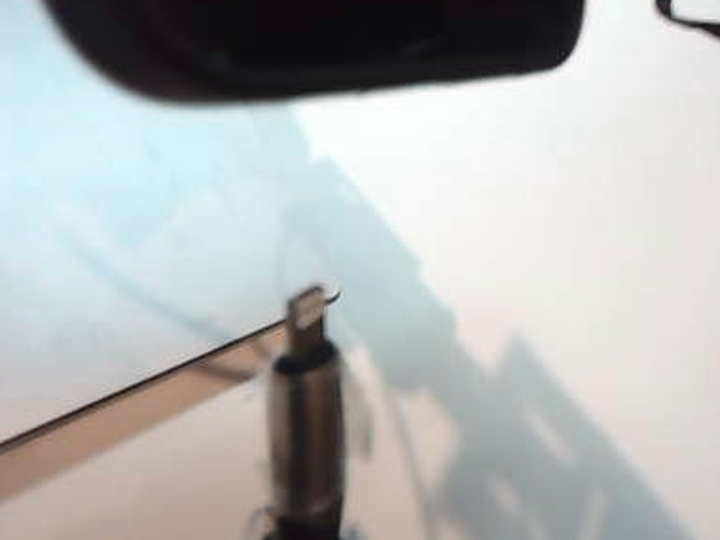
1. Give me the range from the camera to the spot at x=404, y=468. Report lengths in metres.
approx. 0.310 m
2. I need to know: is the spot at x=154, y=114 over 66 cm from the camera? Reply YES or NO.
NO
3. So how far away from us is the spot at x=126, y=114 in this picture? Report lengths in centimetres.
approx. 27.6 cm
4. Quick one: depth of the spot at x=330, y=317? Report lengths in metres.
approx. 0.320 m
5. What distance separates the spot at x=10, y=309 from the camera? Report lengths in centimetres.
approx. 22.4 cm
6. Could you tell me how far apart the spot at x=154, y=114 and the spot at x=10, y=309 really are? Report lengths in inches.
approx. 3.5 in
